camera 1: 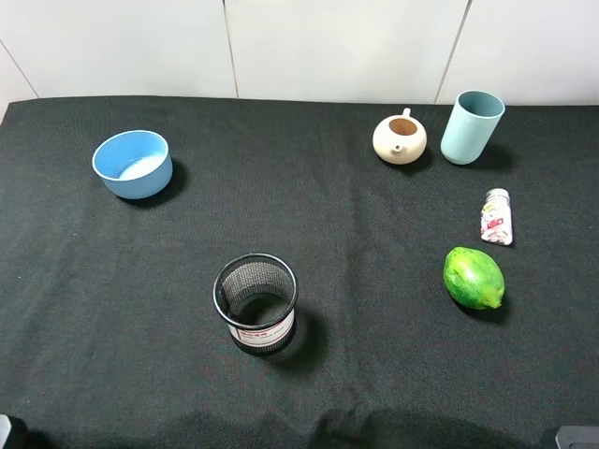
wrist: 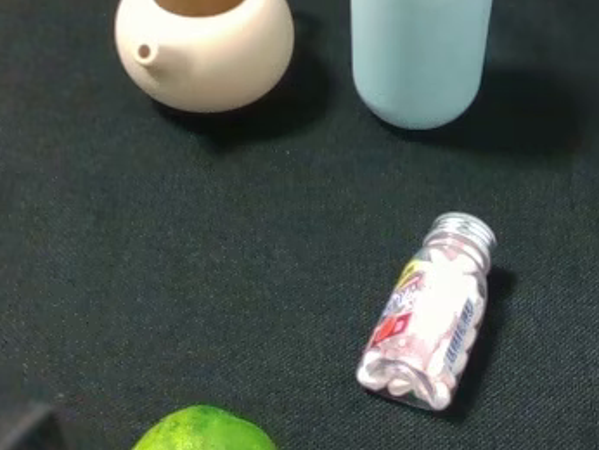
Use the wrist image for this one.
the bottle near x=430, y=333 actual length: 8.7 cm
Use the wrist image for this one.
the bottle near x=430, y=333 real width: 3.9 cm
